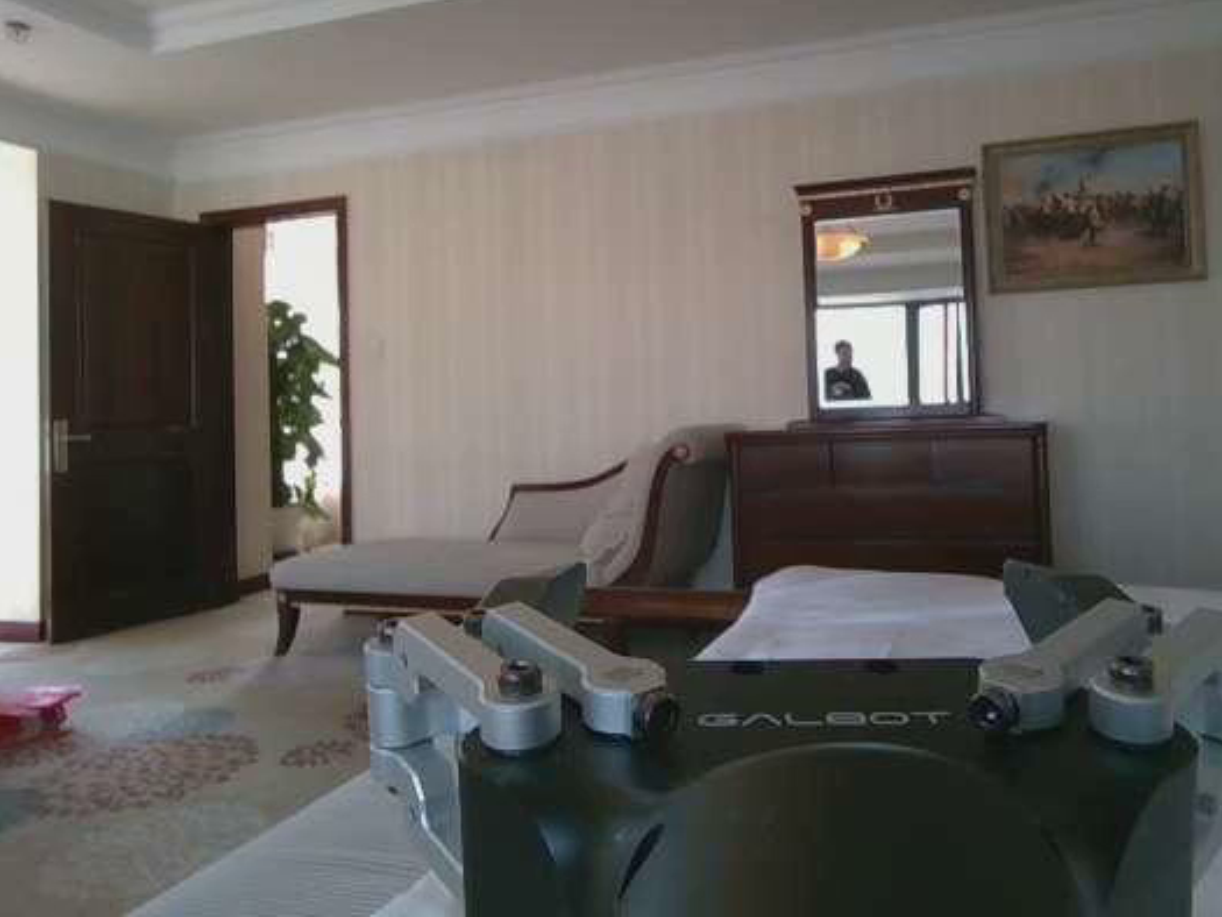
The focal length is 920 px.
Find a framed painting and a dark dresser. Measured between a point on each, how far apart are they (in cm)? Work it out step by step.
Framed painting: at (1085, 208), depth ≈ 354.3 cm
Dark dresser: at (906, 496), depth ≈ 324.9 cm
Difference across the image ≈ 131.0 cm
Depth difference = 354.3 - 324.9 = 29.4 cm
Straight-line distance = √(difference across the image² + depth difference²) = √(131.0² + 29.4²) = 134.3 cm
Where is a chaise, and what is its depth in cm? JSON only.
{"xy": [641, 522], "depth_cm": 327.3}
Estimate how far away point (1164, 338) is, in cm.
346.0
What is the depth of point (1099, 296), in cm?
353.2
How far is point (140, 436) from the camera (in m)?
4.348
